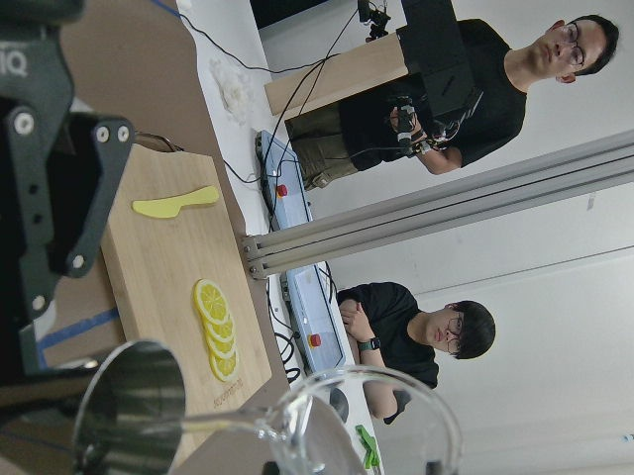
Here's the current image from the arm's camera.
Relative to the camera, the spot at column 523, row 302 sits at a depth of 2404 mm.
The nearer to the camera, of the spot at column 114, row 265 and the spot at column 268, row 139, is the spot at column 114, row 265.
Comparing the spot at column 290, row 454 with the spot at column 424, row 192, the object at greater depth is the spot at column 424, row 192.
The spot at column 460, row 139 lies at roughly 1615 mm from the camera.
